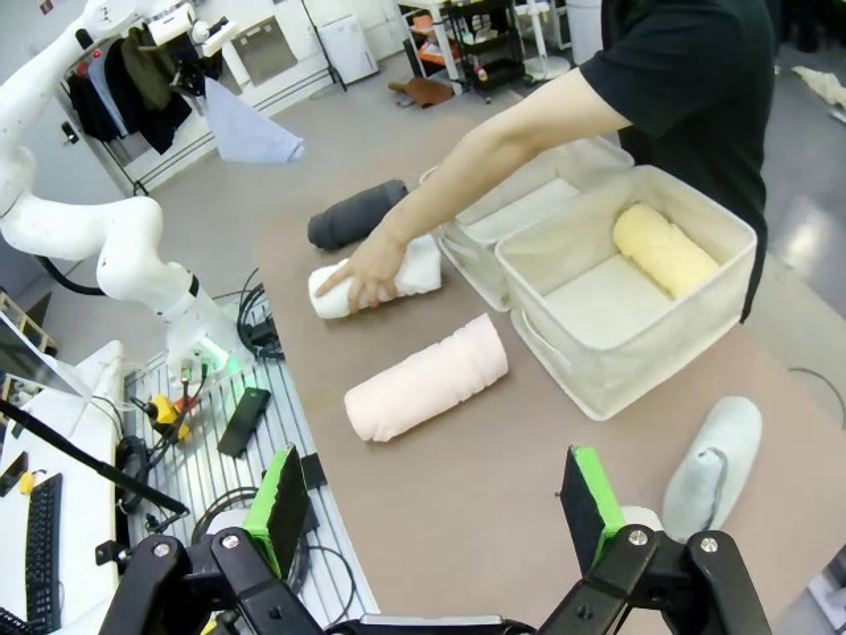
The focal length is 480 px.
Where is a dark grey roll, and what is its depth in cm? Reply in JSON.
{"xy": [350, 218], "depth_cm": 87.6}
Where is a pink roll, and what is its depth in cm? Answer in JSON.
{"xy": [442, 376], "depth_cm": 59.1}
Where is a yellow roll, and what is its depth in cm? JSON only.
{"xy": [648, 238], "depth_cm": 61.7}
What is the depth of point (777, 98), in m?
2.242
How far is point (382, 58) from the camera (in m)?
3.917
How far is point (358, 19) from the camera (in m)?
3.545
